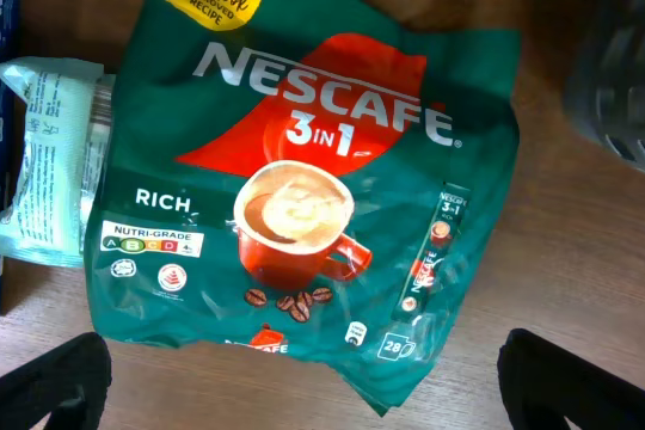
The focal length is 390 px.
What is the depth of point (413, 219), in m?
0.19
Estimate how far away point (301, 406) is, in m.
0.30
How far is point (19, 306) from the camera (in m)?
0.27
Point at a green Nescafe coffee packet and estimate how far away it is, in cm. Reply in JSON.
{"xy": [315, 141], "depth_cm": 18.0}
